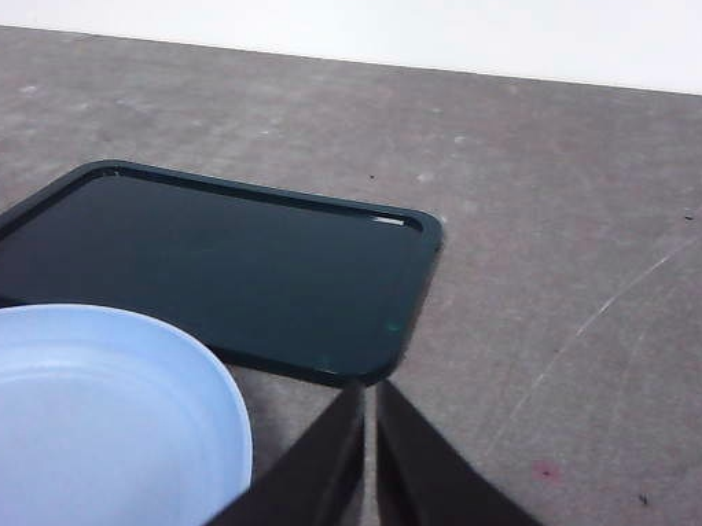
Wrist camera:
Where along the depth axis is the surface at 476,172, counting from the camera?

The depth is 0.483 metres.

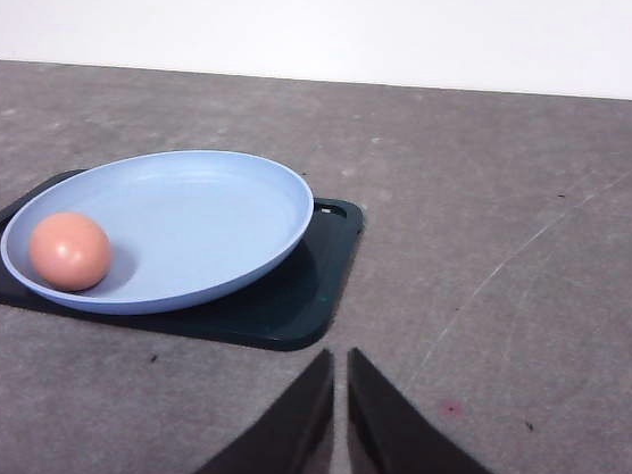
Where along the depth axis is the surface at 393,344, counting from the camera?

The depth is 0.290 metres.

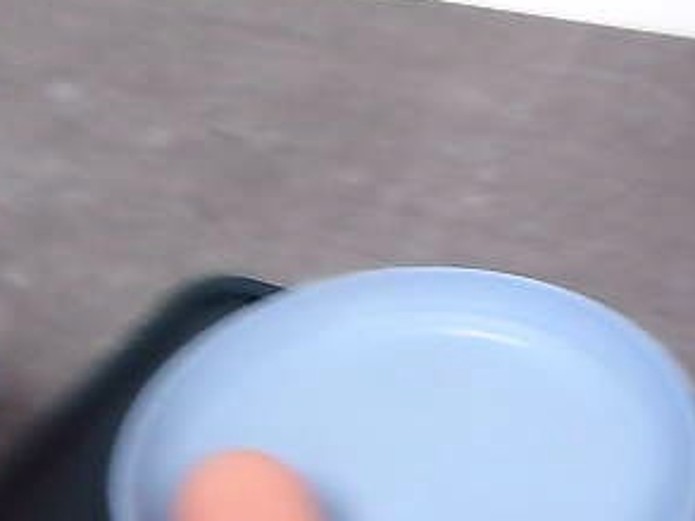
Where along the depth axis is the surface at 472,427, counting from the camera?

The depth is 0.400 metres.

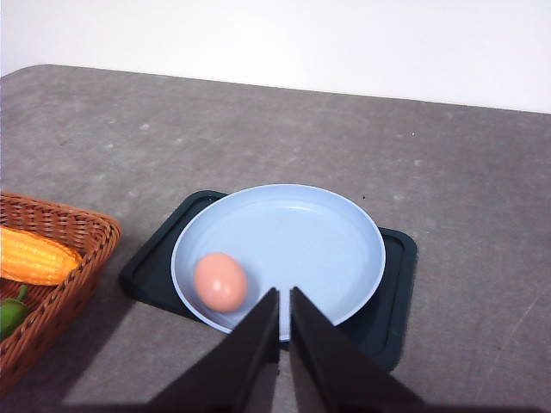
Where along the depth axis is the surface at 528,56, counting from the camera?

The depth is 0.583 metres.

